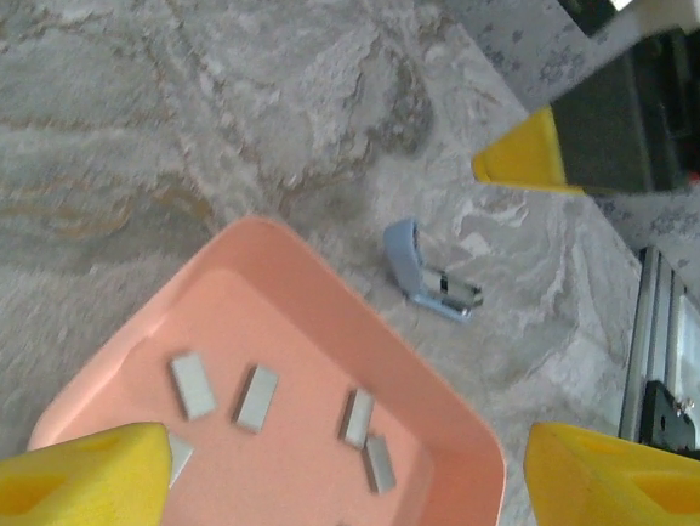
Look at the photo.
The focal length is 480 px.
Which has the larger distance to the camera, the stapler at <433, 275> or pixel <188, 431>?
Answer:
That's the stapler at <433, 275>.
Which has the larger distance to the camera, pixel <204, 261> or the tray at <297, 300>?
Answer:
That's the tray at <297, 300>.
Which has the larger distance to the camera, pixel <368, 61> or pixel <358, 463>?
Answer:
That's pixel <368, 61>.
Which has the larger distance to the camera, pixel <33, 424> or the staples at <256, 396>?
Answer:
That's the staples at <256, 396>.
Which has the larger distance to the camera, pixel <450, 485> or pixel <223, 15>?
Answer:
That's pixel <223, 15>.
